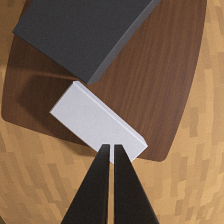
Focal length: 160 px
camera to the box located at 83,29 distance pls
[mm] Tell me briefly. The z-distance from the camera to the box located at 83,29 is 88 mm.
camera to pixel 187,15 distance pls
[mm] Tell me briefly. The z-distance from the camera to pixel 187,15 is 157 mm.
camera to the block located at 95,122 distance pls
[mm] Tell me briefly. The z-distance from the camera to the block located at 95,122 is 156 mm.
